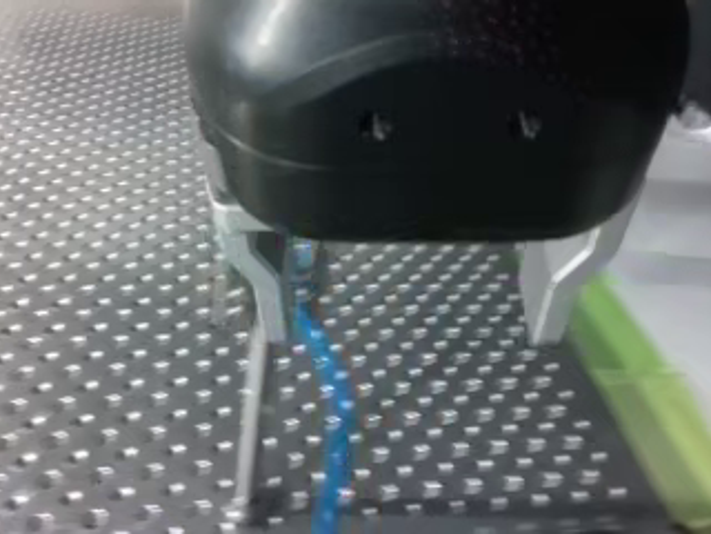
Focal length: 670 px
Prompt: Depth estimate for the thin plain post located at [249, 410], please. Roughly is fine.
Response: 24 centimeters

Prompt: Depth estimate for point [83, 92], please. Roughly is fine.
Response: 55 centimeters

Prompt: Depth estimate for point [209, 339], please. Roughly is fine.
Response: 35 centimeters

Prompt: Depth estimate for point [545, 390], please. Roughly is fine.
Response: 36 centimeters

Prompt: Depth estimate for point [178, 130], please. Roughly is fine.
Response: 53 centimeters

